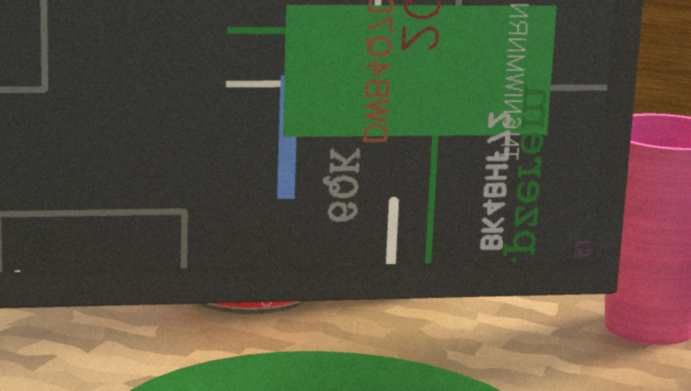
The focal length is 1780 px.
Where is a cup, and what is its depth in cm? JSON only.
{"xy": [655, 235], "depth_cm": 86.3}
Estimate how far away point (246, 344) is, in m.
0.86
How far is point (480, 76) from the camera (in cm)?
52.3
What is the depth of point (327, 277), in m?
0.54
